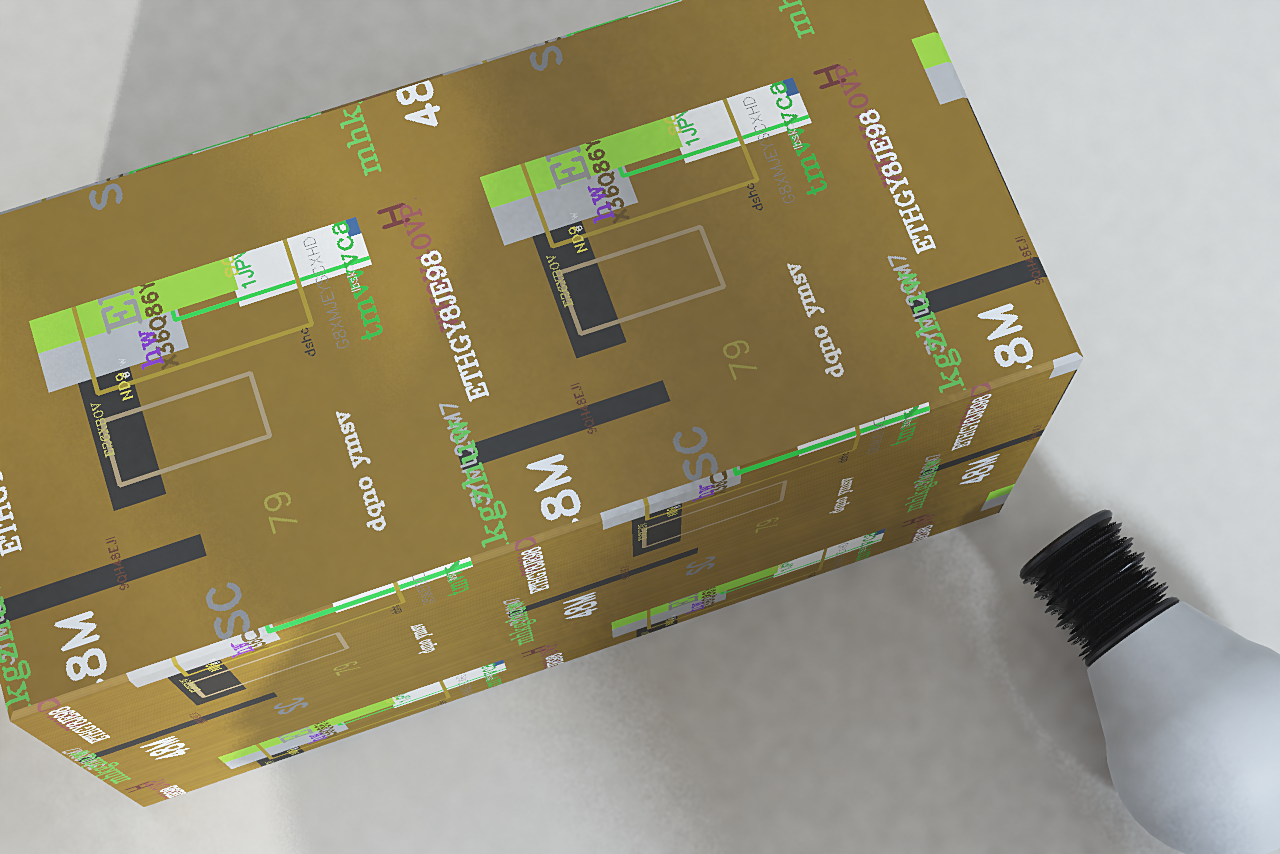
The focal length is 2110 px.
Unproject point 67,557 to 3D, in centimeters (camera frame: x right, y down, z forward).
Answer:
(-6.9, 1.6, 25.3)

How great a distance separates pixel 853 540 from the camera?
309mm

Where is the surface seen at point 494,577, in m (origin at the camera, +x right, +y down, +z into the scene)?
(-0.018, 0.019, 0.261)

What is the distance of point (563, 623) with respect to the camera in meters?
0.296

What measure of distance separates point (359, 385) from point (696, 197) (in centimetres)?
4.9

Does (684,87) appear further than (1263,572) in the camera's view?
No

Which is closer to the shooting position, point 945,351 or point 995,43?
point 945,351

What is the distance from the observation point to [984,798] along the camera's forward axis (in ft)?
1.024

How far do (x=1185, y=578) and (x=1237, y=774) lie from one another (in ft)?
0.152

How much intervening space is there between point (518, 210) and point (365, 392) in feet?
0.100

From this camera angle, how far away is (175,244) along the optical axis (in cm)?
26.6

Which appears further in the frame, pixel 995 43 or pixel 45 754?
pixel 995 43

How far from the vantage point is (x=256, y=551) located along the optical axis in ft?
0.830

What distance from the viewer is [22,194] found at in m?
0.345

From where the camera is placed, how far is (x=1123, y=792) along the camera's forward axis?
296 mm

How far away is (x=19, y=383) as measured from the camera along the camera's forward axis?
260mm

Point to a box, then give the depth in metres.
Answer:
[500, 377], 0.260 metres
